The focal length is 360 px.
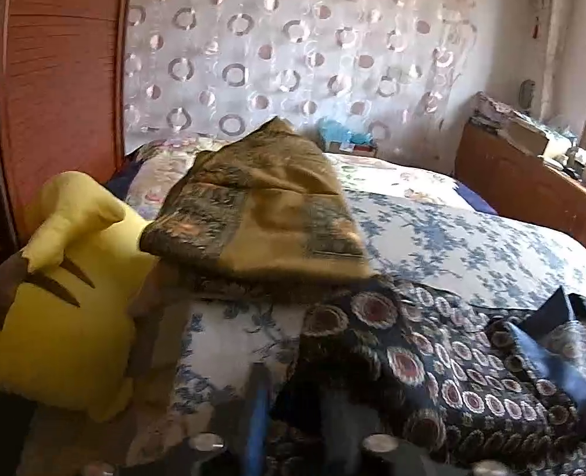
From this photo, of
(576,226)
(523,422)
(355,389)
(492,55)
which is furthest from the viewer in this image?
(492,55)

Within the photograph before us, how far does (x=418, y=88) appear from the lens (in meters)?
2.020

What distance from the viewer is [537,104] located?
178.3cm

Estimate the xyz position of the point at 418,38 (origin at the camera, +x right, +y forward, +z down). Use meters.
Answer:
(0.743, 1.855, -1.240)

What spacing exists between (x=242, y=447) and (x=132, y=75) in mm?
2190

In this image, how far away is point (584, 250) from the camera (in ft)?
1.665

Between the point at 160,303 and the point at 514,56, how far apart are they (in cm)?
268.4

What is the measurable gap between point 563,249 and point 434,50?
1.889 meters

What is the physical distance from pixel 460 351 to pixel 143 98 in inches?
84.27

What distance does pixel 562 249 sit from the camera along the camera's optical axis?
0.483 metres

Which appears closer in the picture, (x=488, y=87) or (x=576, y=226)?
(x=576, y=226)

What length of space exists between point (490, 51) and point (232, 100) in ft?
5.621

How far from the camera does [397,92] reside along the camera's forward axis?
2.031 m

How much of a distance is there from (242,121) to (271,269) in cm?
193.3

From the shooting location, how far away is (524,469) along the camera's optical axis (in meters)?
0.136

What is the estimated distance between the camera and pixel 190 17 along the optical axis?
5.486 feet

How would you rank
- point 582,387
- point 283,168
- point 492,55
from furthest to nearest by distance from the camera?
point 492,55
point 283,168
point 582,387

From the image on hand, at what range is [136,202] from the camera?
0.791 metres

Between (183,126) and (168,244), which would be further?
(183,126)

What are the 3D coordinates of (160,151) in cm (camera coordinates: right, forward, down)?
(-46.5, 119.7, -31.6)

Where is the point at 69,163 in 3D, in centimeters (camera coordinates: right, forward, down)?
(-55.7, 76.8, -20.7)

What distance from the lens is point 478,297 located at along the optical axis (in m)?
0.312

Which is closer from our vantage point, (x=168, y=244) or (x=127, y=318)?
(x=168, y=244)
